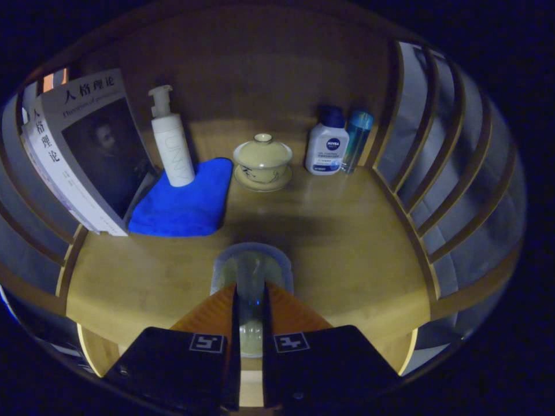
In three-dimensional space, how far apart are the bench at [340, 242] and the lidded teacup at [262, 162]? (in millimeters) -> The distance from the bench at [340, 242] to the lidded teacup at [262, 162] is 151 mm.
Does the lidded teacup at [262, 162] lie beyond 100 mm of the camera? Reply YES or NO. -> YES
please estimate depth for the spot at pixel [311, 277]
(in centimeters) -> The spot at pixel [311, 277] has a depth from the camera of 18.6 cm.
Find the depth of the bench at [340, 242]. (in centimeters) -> The depth of the bench at [340, 242] is 21.9 cm.
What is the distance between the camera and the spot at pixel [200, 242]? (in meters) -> The camera is separated from the spot at pixel [200, 242] by 0.206 m.
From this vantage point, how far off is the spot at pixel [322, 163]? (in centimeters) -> In this image, the depth of the spot at pixel [322, 163] is roughly 28.4 cm.
